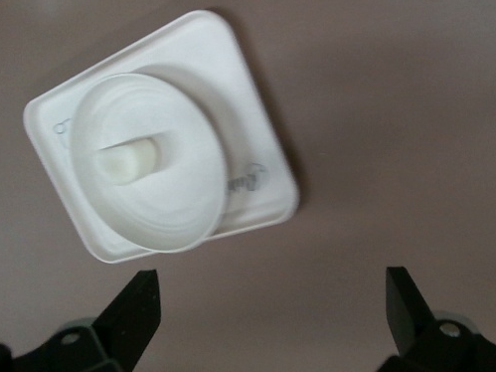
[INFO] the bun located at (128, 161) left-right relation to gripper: Left
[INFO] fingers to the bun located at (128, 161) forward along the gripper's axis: 25cm
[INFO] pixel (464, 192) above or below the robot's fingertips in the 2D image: Above
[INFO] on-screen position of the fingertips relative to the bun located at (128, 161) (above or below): Below
